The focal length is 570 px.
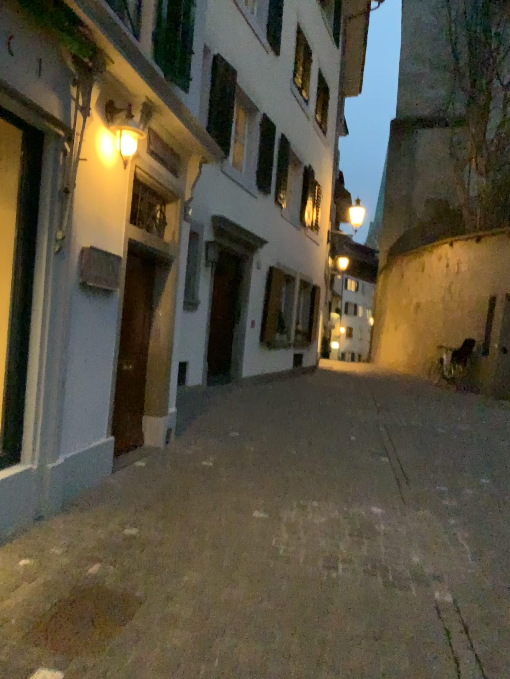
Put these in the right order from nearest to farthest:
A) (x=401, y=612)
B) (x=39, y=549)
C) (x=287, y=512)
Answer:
1. (x=401, y=612)
2. (x=39, y=549)
3. (x=287, y=512)

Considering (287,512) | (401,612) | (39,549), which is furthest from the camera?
(287,512)

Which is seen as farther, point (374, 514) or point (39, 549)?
point (374, 514)

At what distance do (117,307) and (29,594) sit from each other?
7.52 ft

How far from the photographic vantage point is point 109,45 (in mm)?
3480

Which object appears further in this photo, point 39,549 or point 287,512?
point 287,512

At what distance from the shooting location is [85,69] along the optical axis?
3502mm

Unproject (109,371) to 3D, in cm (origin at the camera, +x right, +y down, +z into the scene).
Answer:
(-114, 31, 447)

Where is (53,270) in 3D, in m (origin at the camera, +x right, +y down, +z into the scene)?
(-1.25, -0.38, 3.53)

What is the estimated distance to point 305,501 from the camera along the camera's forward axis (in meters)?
4.28

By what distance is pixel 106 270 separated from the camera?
4.13 m

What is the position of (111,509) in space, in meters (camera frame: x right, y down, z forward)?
(-0.93, 1.16, 3.70)

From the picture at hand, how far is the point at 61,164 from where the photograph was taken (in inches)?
138

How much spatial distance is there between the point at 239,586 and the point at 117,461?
2202mm

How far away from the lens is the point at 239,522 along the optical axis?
12.2 feet

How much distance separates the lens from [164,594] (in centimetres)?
269

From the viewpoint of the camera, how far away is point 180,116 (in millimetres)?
4793

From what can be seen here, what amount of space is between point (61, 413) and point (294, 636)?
2065mm

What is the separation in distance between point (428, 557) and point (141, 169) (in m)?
3.45

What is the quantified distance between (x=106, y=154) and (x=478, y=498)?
3924mm

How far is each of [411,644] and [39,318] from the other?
8.74 ft

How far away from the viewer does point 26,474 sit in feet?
11.1
